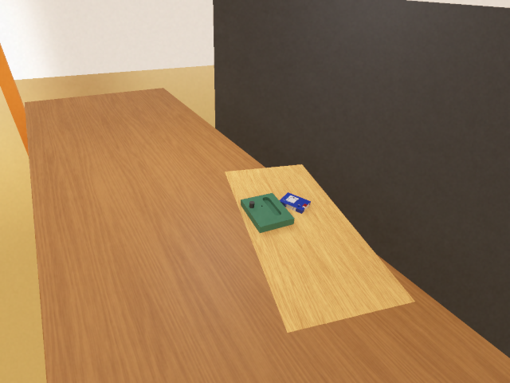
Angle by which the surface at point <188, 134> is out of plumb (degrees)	90
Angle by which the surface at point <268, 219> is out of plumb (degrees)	90
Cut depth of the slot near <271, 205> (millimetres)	11
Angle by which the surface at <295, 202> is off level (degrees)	1
